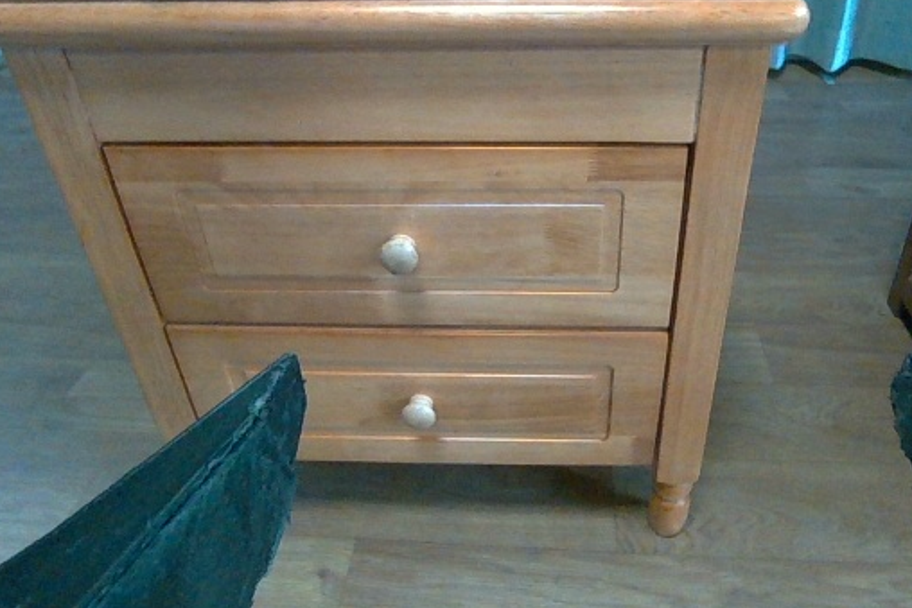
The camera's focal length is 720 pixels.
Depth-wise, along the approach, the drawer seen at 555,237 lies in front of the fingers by 32.5 cm.
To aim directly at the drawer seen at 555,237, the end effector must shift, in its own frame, down.
